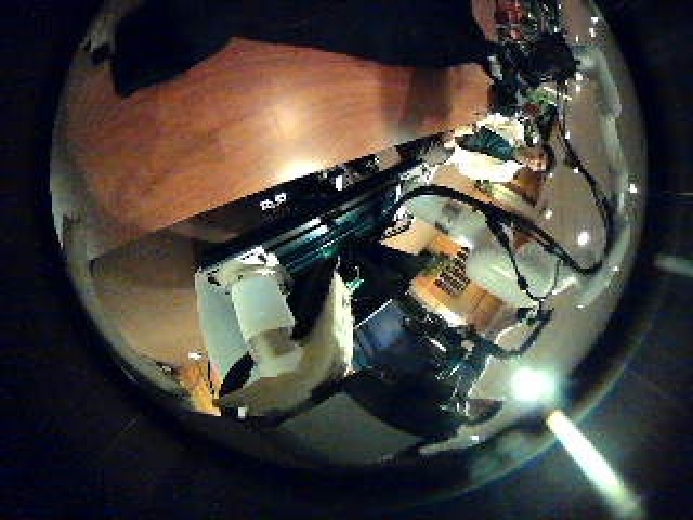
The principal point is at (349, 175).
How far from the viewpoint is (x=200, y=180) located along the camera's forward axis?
11.6 cm

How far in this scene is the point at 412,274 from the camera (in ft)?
1.131

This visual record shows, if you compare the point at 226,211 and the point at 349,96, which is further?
the point at 226,211

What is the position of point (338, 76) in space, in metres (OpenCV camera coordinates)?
(-0.011, -0.104, 0.157)

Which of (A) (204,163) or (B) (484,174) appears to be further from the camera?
(B) (484,174)

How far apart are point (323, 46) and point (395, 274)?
0.460 m

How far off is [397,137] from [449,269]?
525.0 cm

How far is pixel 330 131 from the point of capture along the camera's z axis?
181mm

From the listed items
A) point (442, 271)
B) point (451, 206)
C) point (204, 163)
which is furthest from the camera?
point (442, 271)

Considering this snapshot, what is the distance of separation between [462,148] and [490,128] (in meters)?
0.249

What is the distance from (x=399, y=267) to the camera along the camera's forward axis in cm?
38.5

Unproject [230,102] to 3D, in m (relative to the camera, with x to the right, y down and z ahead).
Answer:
(-0.098, -0.060, 0.110)

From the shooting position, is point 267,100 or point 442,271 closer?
point 267,100

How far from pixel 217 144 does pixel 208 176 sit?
3.2 centimetres

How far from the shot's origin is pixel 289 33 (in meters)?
0.106

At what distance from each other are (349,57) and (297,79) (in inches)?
2.53

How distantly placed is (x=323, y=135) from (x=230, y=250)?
24.8cm

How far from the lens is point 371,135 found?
0.726 feet

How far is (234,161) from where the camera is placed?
0.132 meters

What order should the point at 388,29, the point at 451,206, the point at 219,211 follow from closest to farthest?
the point at 388,29, the point at 451,206, the point at 219,211

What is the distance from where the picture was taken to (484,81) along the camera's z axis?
434 mm

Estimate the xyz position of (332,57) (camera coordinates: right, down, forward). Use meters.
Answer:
(-0.017, -0.120, 0.143)

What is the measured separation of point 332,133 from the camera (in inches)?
7.23
